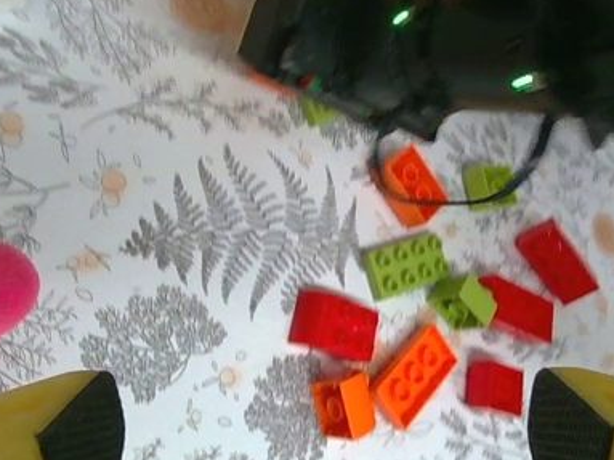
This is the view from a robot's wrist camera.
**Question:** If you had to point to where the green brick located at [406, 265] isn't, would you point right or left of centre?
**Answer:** left

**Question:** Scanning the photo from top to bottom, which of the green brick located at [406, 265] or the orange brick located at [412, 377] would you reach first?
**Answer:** the green brick

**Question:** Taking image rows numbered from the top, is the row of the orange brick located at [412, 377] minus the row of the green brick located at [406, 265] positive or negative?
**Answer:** positive

